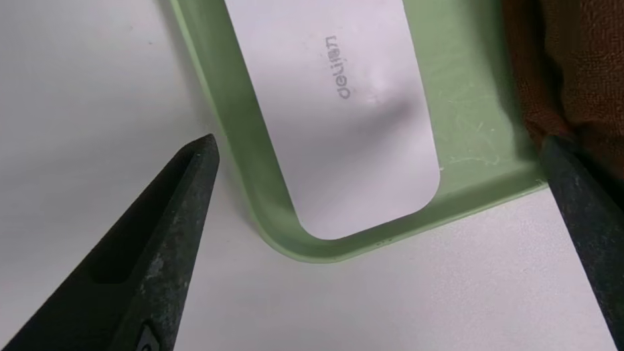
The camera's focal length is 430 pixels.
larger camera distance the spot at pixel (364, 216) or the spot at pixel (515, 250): the spot at pixel (515, 250)
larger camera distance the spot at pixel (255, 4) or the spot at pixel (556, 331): the spot at pixel (556, 331)
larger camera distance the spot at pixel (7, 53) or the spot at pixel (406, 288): the spot at pixel (406, 288)
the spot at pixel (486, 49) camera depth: 18.6 cm
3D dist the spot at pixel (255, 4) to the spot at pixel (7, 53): 9.8 cm
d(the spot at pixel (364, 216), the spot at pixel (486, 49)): 9.3 cm
